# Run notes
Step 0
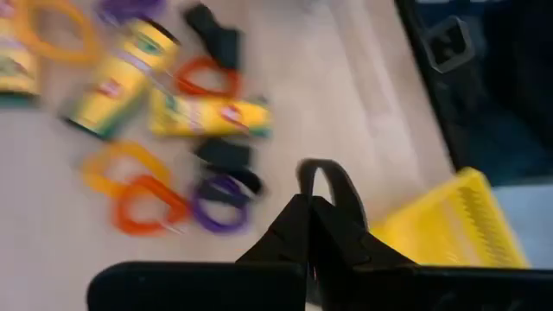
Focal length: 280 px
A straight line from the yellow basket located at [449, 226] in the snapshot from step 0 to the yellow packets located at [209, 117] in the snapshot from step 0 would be 27 cm long.
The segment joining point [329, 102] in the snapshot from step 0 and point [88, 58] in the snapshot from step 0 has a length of 22 cm.
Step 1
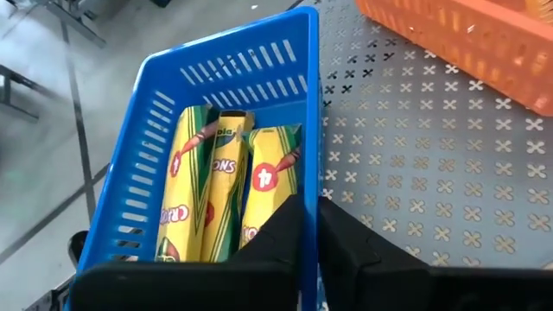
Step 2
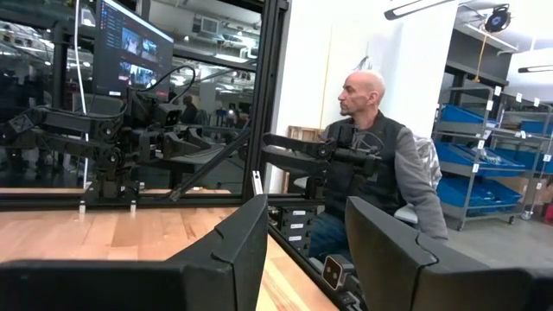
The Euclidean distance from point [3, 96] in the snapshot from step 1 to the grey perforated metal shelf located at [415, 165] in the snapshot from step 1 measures 339 cm.
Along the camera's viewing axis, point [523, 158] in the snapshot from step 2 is 370 cm out.
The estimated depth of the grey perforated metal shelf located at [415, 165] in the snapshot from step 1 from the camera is 24 cm.
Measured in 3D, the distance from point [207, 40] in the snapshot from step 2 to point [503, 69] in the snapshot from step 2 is 398 cm.
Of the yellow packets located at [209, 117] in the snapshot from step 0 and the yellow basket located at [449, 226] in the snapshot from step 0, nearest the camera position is the yellow packets.
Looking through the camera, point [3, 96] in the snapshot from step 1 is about 243 cm away.
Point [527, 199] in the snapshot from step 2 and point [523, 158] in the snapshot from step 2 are 56 cm apart.
